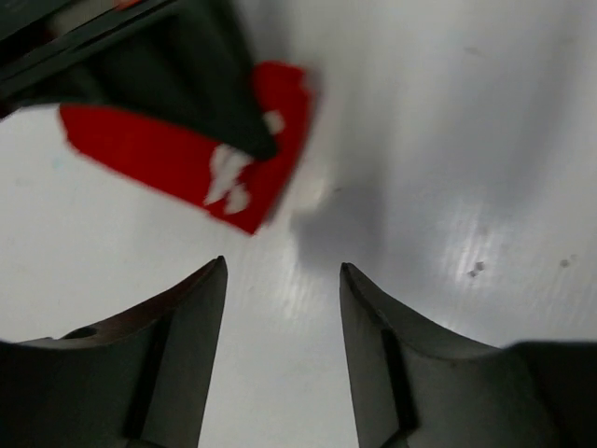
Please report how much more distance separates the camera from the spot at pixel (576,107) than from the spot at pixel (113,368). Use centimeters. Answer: about 10.7 cm
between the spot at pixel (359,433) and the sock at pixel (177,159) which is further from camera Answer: the sock at pixel (177,159)
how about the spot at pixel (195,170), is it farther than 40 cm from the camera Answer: no
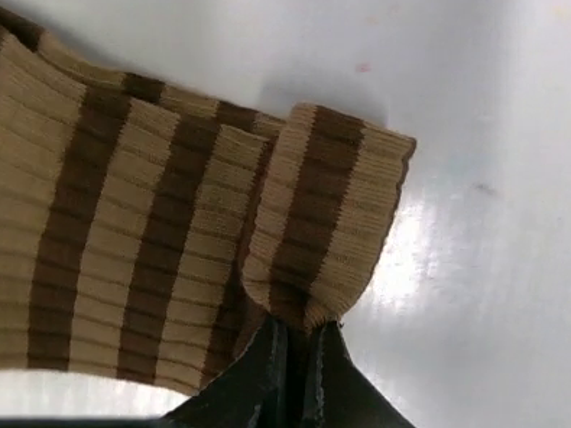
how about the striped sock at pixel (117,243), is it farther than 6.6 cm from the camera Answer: yes
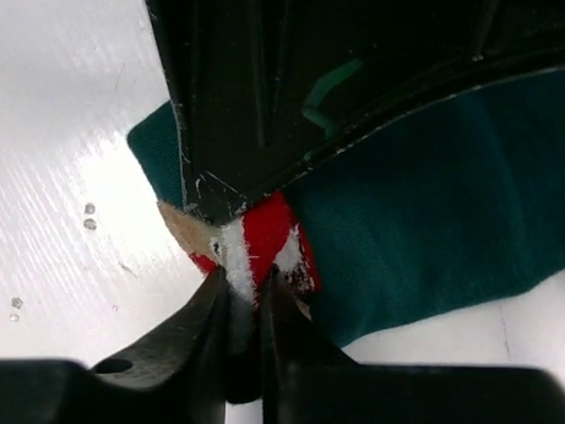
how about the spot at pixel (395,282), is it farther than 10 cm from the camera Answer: yes
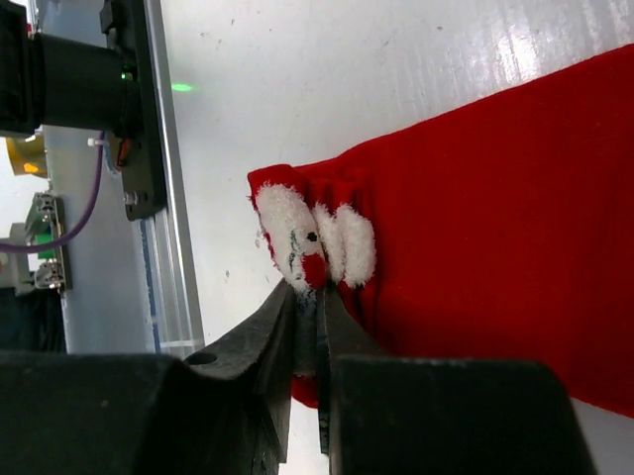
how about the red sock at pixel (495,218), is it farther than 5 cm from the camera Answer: yes
